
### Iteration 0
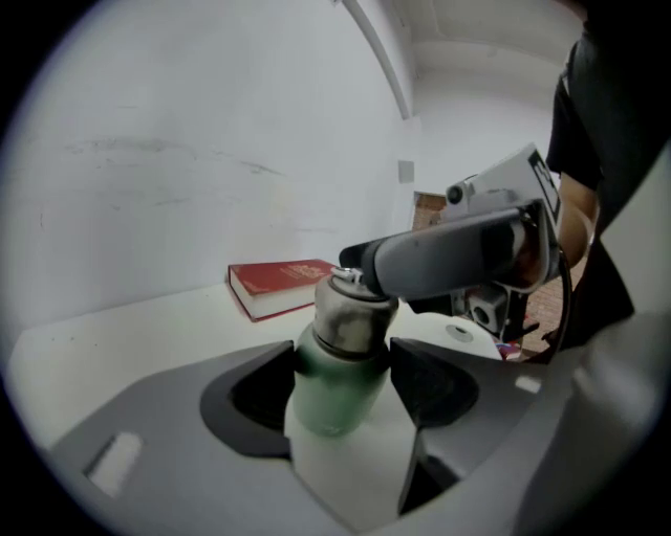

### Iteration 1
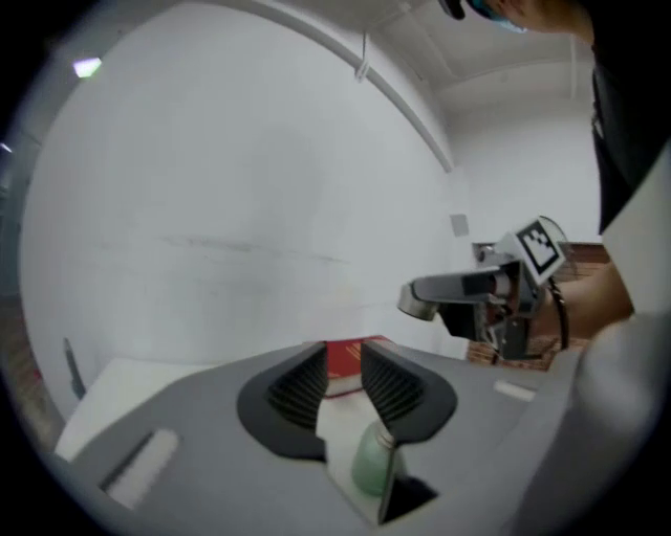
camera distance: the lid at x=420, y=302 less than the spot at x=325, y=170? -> Yes.
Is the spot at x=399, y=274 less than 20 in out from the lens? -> No.
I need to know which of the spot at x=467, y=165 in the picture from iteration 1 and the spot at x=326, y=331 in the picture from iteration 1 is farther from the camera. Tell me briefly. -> The spot at x=467, y=165 in the picture from iteration 1 is farther.
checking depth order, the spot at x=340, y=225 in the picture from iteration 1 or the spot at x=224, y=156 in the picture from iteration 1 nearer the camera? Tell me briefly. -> I'd say the spot at x=224, y=156 in the picture from iteration 1.
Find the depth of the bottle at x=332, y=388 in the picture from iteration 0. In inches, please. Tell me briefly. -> It's roughly 3.7 in from the lens.
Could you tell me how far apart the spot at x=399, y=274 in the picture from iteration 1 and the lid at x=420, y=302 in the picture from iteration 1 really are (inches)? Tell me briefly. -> roughly 22.9 in
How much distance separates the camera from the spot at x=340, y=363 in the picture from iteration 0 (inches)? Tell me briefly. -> It's 3.7 in away.
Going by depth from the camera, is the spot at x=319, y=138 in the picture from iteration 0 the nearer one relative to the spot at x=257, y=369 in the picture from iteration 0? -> No.
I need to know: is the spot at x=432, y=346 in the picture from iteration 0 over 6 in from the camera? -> No.
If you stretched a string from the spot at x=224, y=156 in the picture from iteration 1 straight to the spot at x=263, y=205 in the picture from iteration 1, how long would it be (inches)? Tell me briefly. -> I'd say 6.3 in.
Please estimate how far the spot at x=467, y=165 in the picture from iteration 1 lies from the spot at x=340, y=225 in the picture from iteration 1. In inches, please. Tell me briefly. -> Looks like 70.8 in.
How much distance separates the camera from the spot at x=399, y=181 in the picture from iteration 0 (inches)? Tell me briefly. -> Approximately 53.7 in.
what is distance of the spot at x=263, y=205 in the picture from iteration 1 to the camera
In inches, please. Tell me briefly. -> Approximately 14.0 in.
